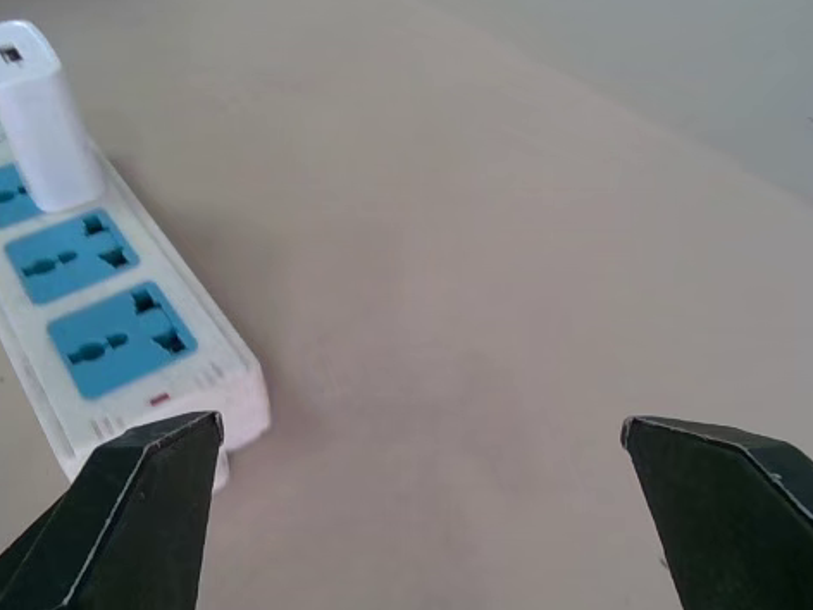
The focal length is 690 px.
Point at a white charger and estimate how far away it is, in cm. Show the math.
Position in the image: (16, 62)
Edge pixels: (4, 128), (71, 96)
Size in pixels = √((71 − 4)² + (128 − 96)²) = 74 px
Real size ≈ 2.2 cm
Distance = focal length × real size / size in pixels = 690 × 2.2 / 74 = 20.5 cm
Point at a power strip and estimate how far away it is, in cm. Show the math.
Position in the image: (119, 343)
Edge pixels: (0, 339), (178, 253)
Size in pixels = √((178 − 0)² + (339 − 253)²) = 198 px
Real size ≈ 5.8 cm
Distance = focal length × real size / size in pixels = 690 × 5.8 / 198 = 20.2 cm
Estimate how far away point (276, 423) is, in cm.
21.9
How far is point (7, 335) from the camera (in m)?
0.198
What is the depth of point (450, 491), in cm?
20.3
